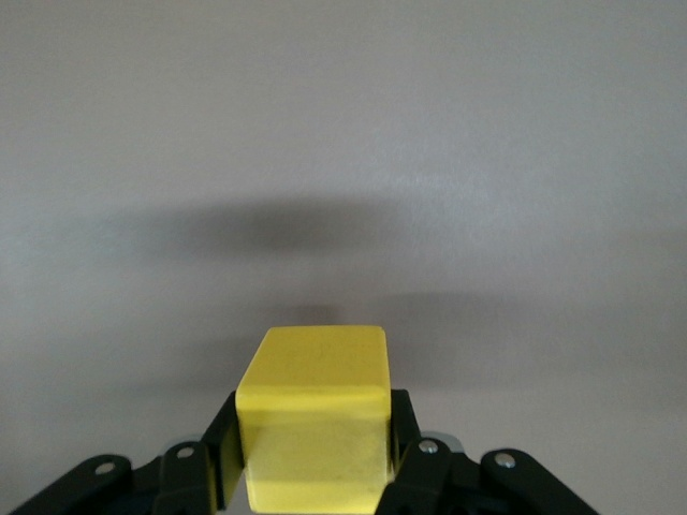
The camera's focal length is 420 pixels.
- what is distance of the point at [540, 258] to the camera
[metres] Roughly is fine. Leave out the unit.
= 0.23
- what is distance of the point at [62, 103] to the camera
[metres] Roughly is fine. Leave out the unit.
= 0.23
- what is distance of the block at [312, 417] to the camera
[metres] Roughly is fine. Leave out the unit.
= 0.13
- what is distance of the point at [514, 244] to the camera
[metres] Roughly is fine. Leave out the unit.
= 0.23
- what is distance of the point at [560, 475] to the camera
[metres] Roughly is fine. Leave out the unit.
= 0.24
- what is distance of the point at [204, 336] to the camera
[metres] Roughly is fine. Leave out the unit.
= 0.24
